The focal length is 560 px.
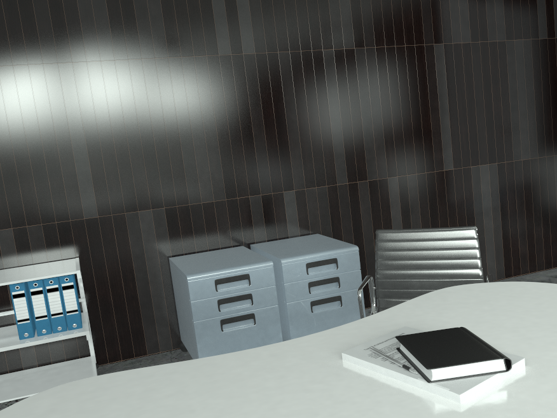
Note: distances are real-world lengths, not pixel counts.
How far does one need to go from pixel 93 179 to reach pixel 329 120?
5.01 ft

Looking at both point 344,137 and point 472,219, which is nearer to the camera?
point 344,137

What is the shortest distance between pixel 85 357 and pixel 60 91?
1.54 metres

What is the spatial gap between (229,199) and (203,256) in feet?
1.32

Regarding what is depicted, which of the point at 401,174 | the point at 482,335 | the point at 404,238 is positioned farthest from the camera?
the point at 401,174

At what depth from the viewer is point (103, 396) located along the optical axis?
1178 millimetres

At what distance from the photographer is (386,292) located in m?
2.70

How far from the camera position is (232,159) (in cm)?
348

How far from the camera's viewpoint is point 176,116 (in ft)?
10.9

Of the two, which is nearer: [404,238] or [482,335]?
[482,335]

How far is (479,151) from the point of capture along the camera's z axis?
412cm

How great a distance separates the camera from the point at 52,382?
2.97 metres

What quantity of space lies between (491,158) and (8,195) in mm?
3247

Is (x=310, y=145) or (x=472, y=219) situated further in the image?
(x=472, y=219)

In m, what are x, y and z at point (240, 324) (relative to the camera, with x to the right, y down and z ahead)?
(-0.20, 0.62, 3.02)

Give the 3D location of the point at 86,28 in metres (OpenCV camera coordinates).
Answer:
(-1.08, -1.01, 3.13)

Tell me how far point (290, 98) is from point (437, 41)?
1.18 metres

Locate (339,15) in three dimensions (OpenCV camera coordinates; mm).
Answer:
(395, -1260, 3665)

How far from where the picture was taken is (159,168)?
332cm

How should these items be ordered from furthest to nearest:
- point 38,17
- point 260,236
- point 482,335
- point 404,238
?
1. point 260,236
2. point 38,17
3. point 404,238
4. point 482,335

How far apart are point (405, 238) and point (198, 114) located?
147 cm

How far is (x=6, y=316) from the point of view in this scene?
123 inches

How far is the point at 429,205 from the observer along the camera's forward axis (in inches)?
158
